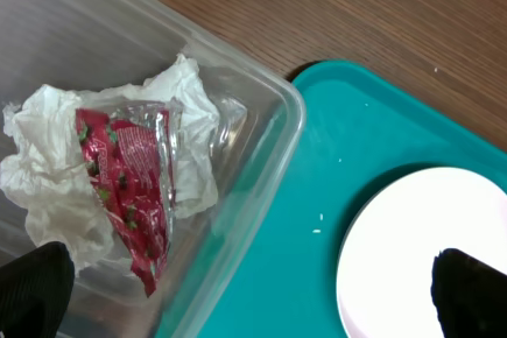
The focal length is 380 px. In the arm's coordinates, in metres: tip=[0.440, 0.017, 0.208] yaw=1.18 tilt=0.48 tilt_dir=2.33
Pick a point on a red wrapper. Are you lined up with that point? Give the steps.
Red wrapper: at (127, 138)
Where the gripper would land: (201, 171)
Offset right in the picture ≈ -0.048 m
Offset up in the picture ≈ 0.025 m
Picture right, in the arm's axes = (cos(yaw), sin(yaw)) = (cos(1.18), sin(1.18)) = (0.381, 0.925)
Picture up, in the arm's axes = (-sin(yaw), cos(yaw)) = (-0.925, 0.381)
Move = offset right × picture right + offset up × picture up = -0.048 × (0.381, 0.925) + 0.025 × (-0.925, 0.381) = (-0.041, -0.035) m
Goal = tip + move = (0.440, 0.017) + (-0.041, -0.035) = (0.399, -0.018) m
Distance to move = √((-0.041)² + (-0.035)²) = 0.054 m
Lined up (within 0.02 m)? 0.054 ≥ 0.02, so no
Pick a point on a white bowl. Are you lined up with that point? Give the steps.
White bowl: at (443, 209)
Where the gripper would land: (201, 171)
Offset right in the picture ≈ 0.217 m
Offset up in the picture ≈ -0.043 m
Picture right, in the arm's axes = (cos(yaw), sin(yaw)) = (cos(1.18), sin(1.18)) = (0.381, 0.925)
Picture up, in the arm's axes = (-sin(yaw), cos(yaw)) = (-0.925, 0.381)
Move = offset right × picture right + offset up × picture up = 0.217 × (0.381, 0.925) + (-0.043) × (-0.925, 0.381) = (0.122, 0.184) m
Goal = tip + move = (0.440, 0.017) + (0.122, 0.184) = (0.562, 0.201) m
Distance to move = √(0.122² + 0.184²) = 0.221 m
Lined up (within 0.02 m)? 0.221 ≥ 0.02, so no
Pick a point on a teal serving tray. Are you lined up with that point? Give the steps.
Teal serving tray: at (375, 135)
Where the gripper would land: (201, 171)
Offset right in the picture ≈ 0.151 m
Offset up in the picture ≈ 0.023 m
Picture right, in the arm's axes = (cos(yaw), sin(yaw)) = (cos(1.18), sin(1.18)) = (0.381, 0.925)
Picture up, in the arm's axes = (-sin(yaw), cos(yaw)) = (-0.925, 0.381)
Move = offset right × picture right + offset up × picture up = 0.151 × (0.381, 0.925) + 0.023 × (-0.925, 0.381) = (0.036, 0.148) m
Goal = tip + move = (0.440, 0.017) + (0.036, 0.148) = (0.476, 0.165) m
Distance to move = √(0.036² + 0.148²) = 0.152 m
Lined up (within 0.02 m)? 0.152 ≥ 0.02, so no
